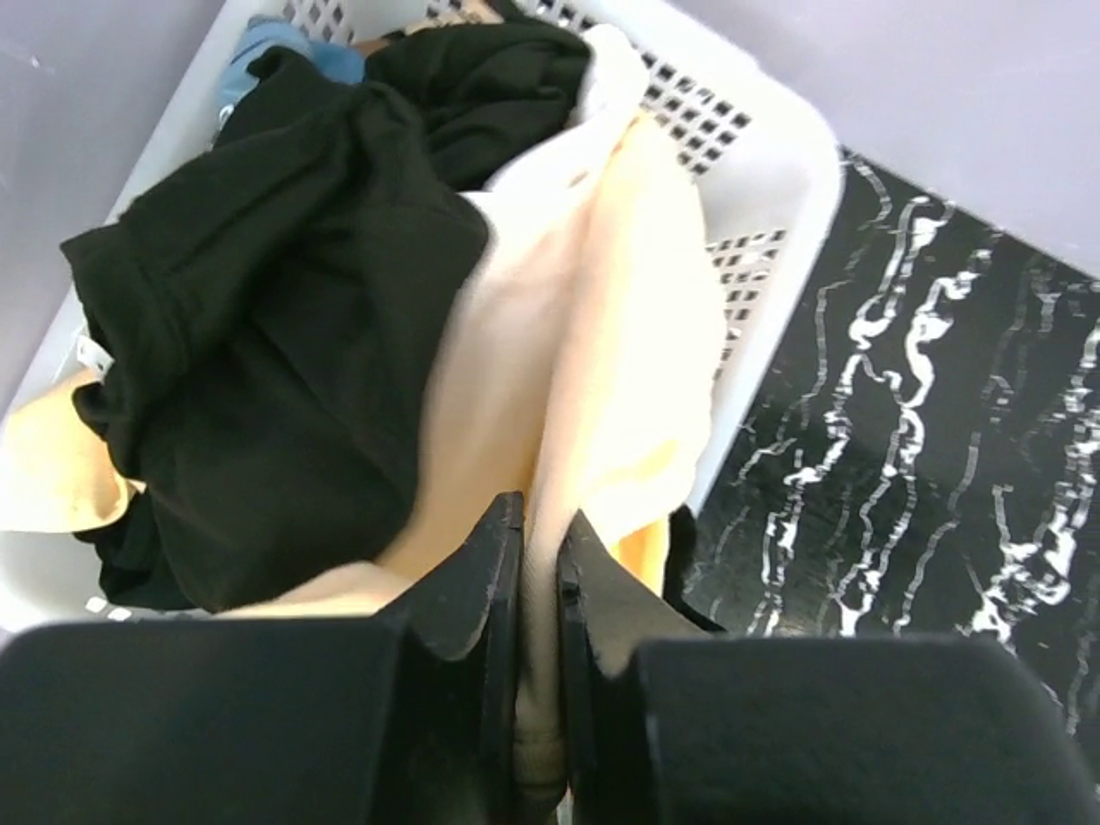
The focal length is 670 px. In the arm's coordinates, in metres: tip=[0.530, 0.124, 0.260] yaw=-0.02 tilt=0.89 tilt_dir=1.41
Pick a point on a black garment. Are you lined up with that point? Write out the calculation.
Black garment: pixel (258, 310)
Spot straight below the gripper: (543, 505)
Error right in the picture ≈ -0.074 m
Error up in the picture ≈ 0.050 m
Picture right, in the arm's axes = (cos(yaw), sin(yaw)) = (cos(-0.02), sin(-0.02)) = (1.000, -0.020)
Picture up, in the arm's axes = (-sin(yaw), cos(yaw)) = (0.020, 1.000)
Move = error right × picture right + error up × picture up = -0.074 × (1.000, -0.020) + 0.050 × (0.020, 1.000) = (-0.073, 0.051) m
Target = tip + move = (0.530, 0.124) + (-0.073, 0.051) = (0.457, 0.175) m
Length of the move = √((-0.073)² + 0.051²) = 0.089 m
Lined up (within 0.02 m)? 0.089 ≥ 0.02, so no
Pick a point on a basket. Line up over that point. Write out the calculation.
Basket: pixel (776, 155)
Spot straight below the gripper: (543, 505)
Error right in the picture ≈ 0.131 m
Error up in the picture ≈ 0.146 m
Picture right, in the arm's axes = (cos(yaw), sin(yaw)) = (cos(-0.02), sin(-0.02)) = (1.000, -0.020)
Picture up, in the arm's axes = (-sin(yaw), cos(yaw)) = (0.020, 1.000)
Move = error right × picture right + error up × picture up = 0.131 × (1.000, -0.020) + 0.146 × (0.020, 1.000) = (0.134, 0.143) m
Target = tip + move = (0.530, 0.124) + (0.134, 0.143) = (0.664, 0.267) m
Length of the move = √(0.134² + 0.143²) = 0.196 m
Already lined up (within 0.02 m)? 0.196 ≥ 0.02, so no
